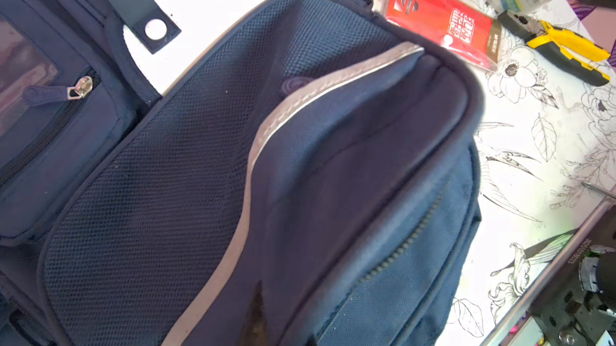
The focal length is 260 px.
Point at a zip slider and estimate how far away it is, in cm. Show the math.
Position in the image: (36, 94)
Edge pixels: (23, 99), (93, 85)
Size in the image = √((93 − 23)² + (99 − 85)²) = 71 px
Real size ≈ 4.8 cm
Distance from the camera = focal length × real size ÷ size in the image = 260 × 4.8 ÷ 71 = 17.6 cm
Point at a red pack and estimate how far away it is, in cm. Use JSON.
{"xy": [421, 8], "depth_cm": 32.1}
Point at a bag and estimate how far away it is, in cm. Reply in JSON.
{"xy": [179, 147], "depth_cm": 16.1}
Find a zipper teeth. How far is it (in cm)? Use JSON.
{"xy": [16, 164], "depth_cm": 16.3}
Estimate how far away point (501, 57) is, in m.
0.344
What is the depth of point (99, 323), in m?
0.143
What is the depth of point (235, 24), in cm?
17.7
